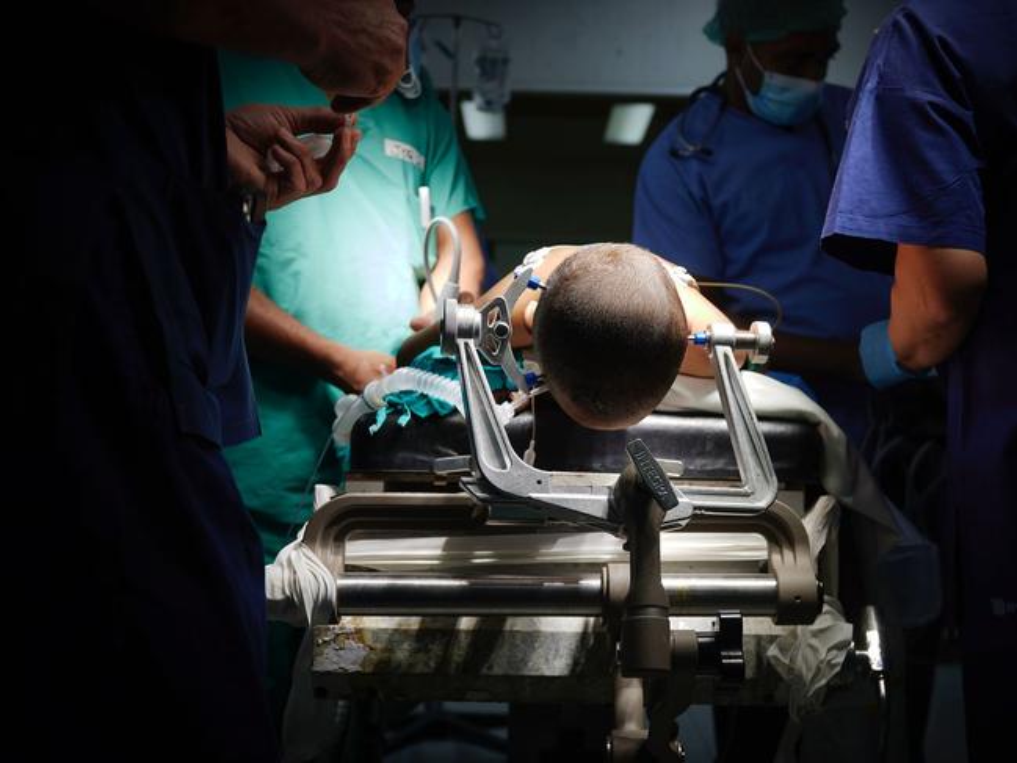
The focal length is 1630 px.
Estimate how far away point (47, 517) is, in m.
1.381
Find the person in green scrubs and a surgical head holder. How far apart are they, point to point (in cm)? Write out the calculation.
Person in green scrubs: pixel (337, 296), depth ≈ 238.3 cm
Surgical head holder: pixel (582, 484), depth ≈ 164.3 cm
Difference across the image ≈ 39.6 cm
Depth difference = 238.3 - 164.3 = 74.0 cm
Total distance = sqrt(difference across the image^2 + depth difference^2) = sqrt(39.6^2 + 74.0^2) = 83.9 cm
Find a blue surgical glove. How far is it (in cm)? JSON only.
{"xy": [884, 357], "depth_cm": 206.7}
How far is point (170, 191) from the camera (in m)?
1.468
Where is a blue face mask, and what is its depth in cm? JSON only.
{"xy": [782, 96], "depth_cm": 247.7}
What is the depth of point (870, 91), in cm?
182.4
